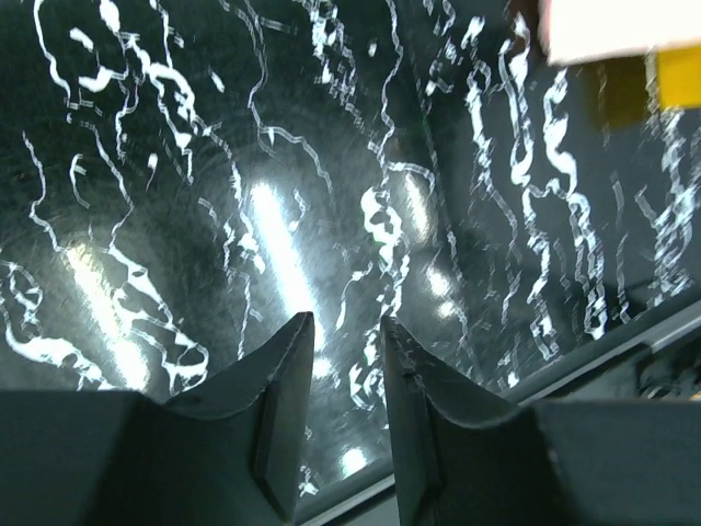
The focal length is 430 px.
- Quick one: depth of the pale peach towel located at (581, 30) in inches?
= 12.2
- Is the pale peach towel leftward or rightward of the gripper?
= right
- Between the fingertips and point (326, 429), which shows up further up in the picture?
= the fingertips
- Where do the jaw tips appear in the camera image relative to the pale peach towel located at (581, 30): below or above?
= below
